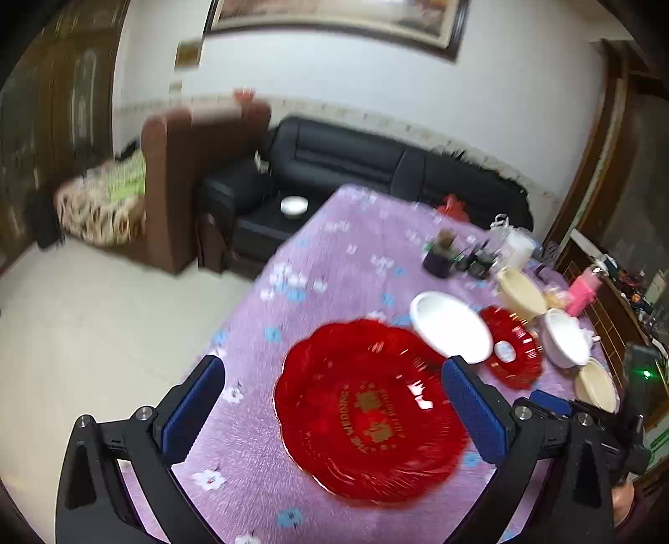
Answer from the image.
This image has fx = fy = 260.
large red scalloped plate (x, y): <368, 410>
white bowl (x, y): <450, 330>
